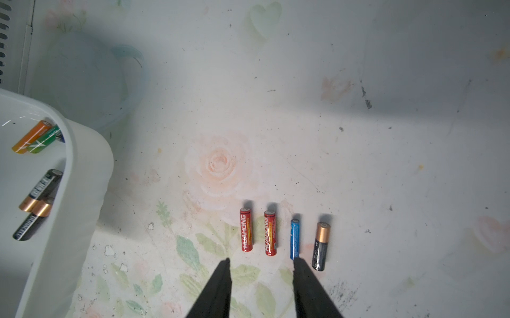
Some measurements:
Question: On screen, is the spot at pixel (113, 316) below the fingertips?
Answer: Yes.

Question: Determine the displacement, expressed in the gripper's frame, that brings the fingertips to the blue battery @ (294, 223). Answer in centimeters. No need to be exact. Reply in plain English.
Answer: In the end effector's own frame, reaching the blue battery @ (294, 223) takes a move of 4 centimetres right, 6 centimetres down and 9 centimetres forward.

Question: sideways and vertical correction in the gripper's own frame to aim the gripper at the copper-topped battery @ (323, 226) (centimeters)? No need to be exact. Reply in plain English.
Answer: To line the gripper up with the copper-topped battery @ (323, 226) in its own frame, it should move 7 centimetres right and 6 centimetres down.

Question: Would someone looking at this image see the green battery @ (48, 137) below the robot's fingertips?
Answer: No.

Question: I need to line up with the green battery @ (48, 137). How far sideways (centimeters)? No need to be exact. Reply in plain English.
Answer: Measured sideways from the fingers, the position of the green battery @ (48, 137) is 26 centimetres left.

